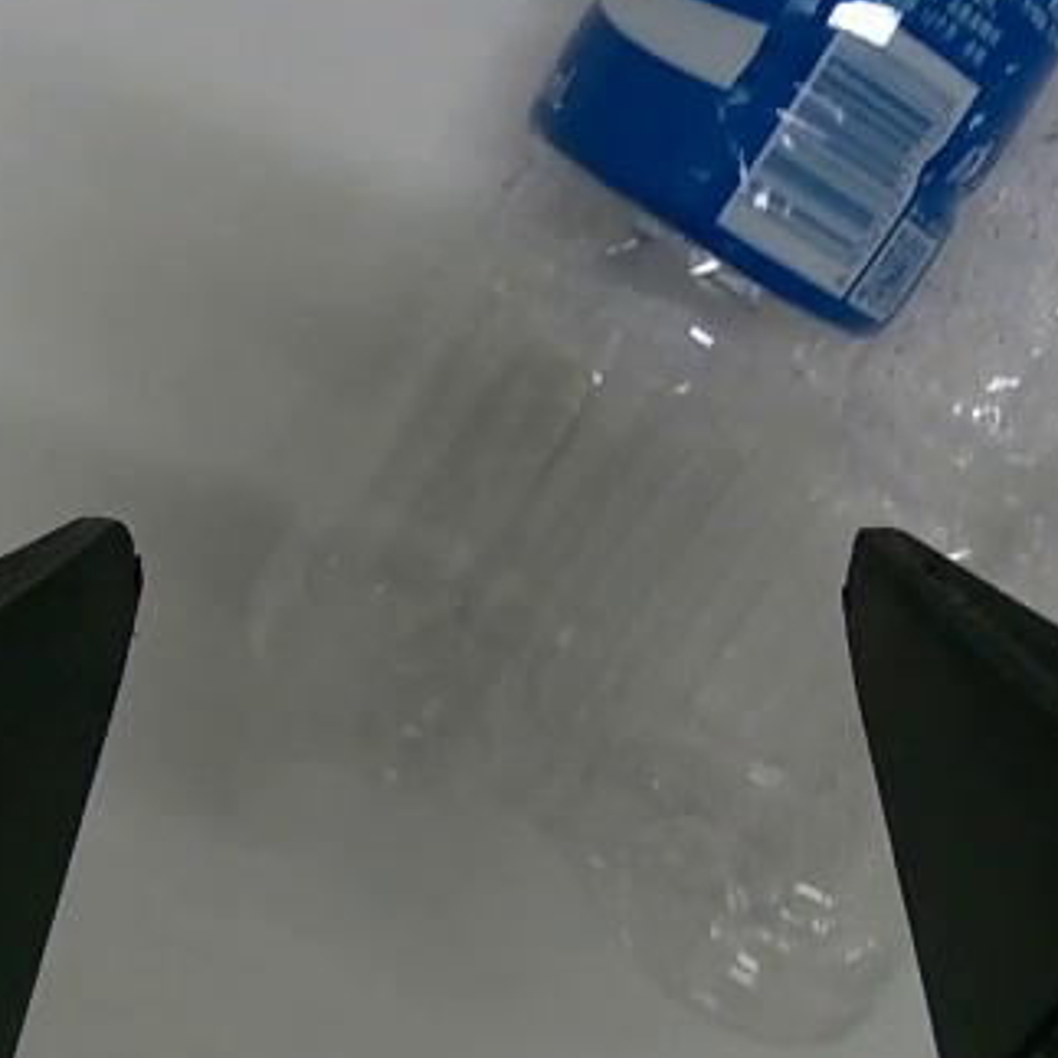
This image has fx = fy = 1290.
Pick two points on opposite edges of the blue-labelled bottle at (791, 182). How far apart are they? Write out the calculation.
Actual size ≈ 5.9 cm
Edges: (565, 55), (931, 260)
Size in the image = √((931 − 565)² + (260 − 55)²) = 420 px
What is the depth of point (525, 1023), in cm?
27.7
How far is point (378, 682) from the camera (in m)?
0.258
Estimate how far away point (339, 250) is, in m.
0.236
